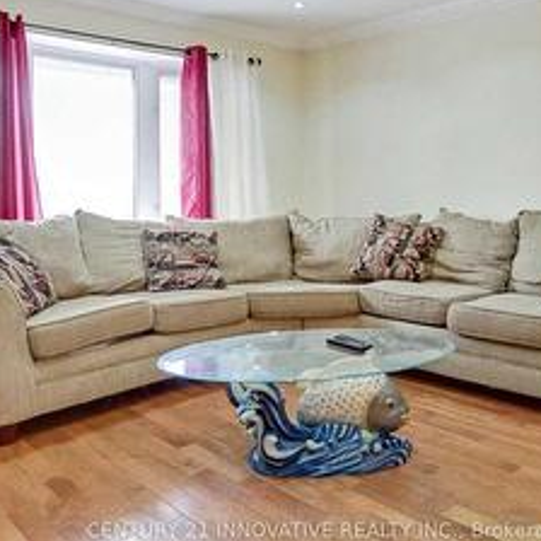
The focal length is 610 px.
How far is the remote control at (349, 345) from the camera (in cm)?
244.7
